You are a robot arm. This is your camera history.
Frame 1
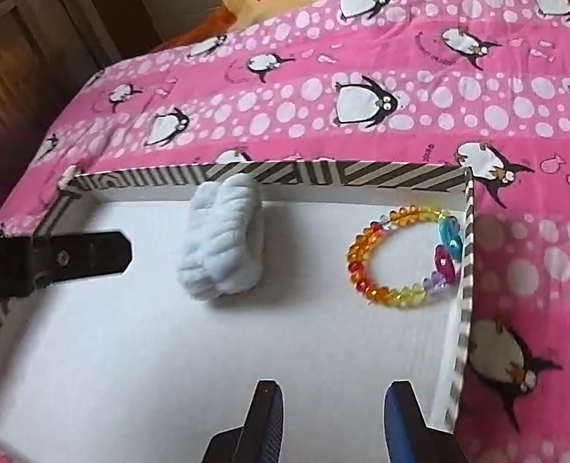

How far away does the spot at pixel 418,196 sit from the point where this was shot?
10.4 inches.

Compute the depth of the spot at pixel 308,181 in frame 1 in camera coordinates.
11.4 inches.

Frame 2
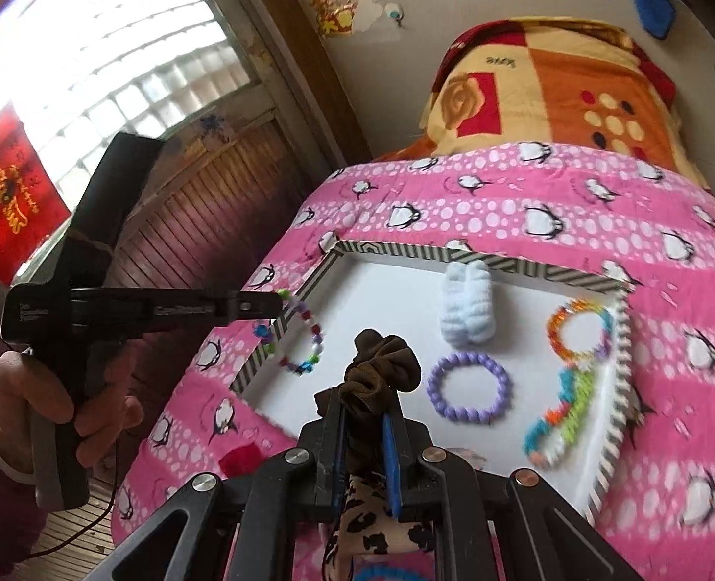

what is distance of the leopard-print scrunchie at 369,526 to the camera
3.4 inches.

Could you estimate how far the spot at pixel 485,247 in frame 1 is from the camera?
9.5 inches.

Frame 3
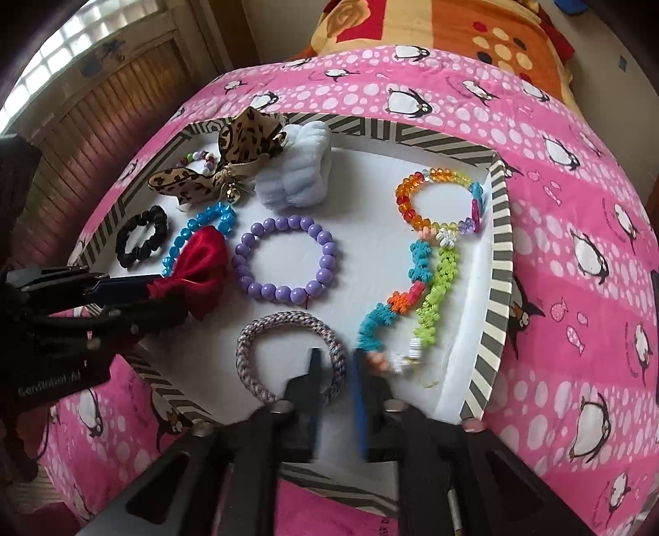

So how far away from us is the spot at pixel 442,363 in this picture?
4.8 inches.

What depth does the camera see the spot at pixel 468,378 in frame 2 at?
9.2 inches.

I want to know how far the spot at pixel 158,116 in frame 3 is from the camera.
14.9 inches.

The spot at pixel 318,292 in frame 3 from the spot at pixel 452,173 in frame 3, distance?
5.5 inches.

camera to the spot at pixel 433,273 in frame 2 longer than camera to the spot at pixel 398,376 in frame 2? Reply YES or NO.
YES.

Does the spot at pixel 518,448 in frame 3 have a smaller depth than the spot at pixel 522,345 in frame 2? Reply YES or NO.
YES.

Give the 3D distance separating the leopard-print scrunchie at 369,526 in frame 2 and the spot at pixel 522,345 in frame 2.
8.1 inches.

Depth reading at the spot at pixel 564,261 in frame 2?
10.8 inches.

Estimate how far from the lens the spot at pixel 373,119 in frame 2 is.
29.7 inches.

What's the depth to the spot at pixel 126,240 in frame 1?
7.3 inches.

